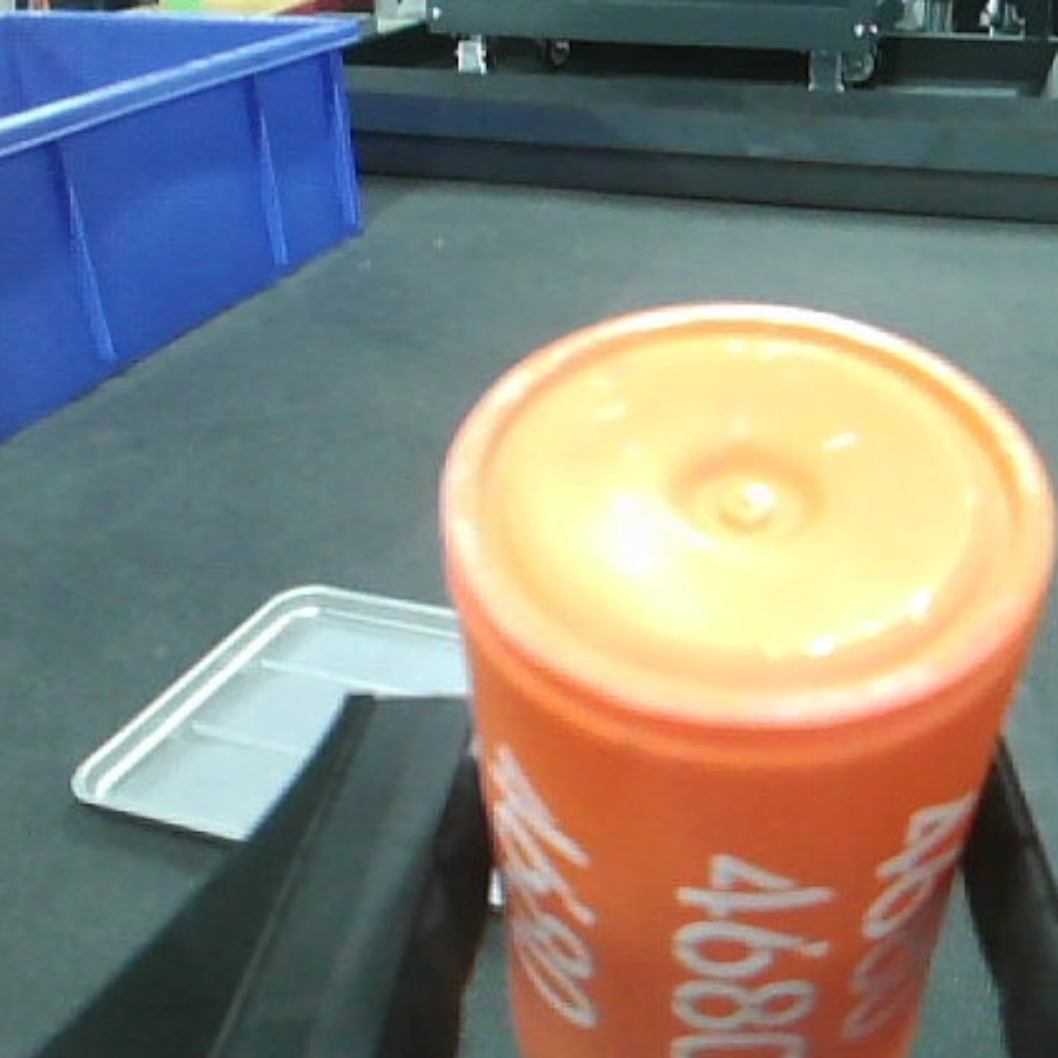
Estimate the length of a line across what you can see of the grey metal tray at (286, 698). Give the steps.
Physical size ≈ 14.7 cm
Opposite edges: (115, 810), (428, 607)
Size in the image = √((428 - 115)² + (810 - 607)²) = 373 px
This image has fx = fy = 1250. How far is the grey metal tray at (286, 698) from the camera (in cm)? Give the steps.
Distance from the camera = focal length × physical size / size in the image = 1250 × 14.7 / 373 = 49.3 cm
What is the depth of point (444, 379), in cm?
80.3
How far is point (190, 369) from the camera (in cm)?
81.7
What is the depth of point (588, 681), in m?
0.079
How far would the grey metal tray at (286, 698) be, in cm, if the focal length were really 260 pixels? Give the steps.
Distance from the camera = focal length × physical size / size in the image = 260 × 14.7 / 373 = 10.2 cm
